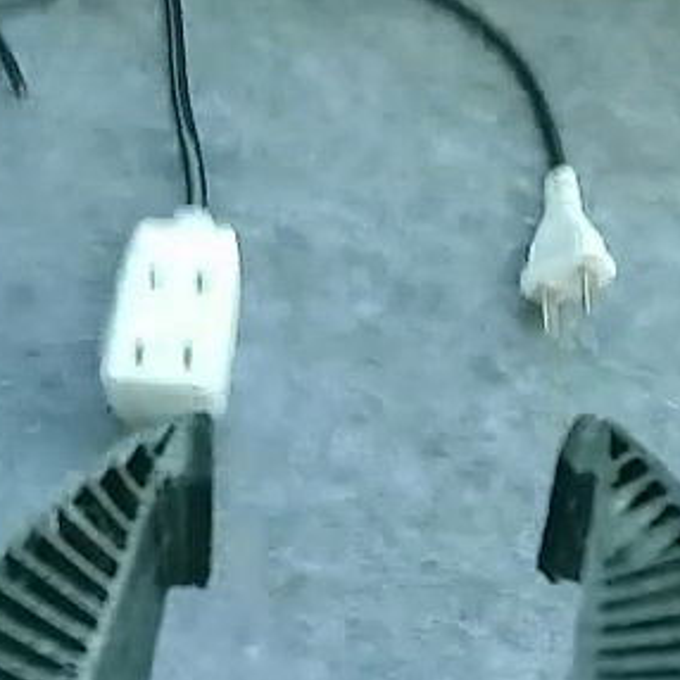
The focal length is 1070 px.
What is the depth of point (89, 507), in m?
0.11
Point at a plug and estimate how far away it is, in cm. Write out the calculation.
Position in the image: (567, 267)
Edge pixels: (527, 261), (597, 231)
Span in the image = √((597 − 527)² + (261 − 231)²) = 76 px
True span ≈ 2.0 cm
Depth = focal length × true span ÷ span in the image = 1070 × 2.0 ÷ 76 = 28.2 cm
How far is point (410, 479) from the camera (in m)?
0.27
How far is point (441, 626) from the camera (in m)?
0.25
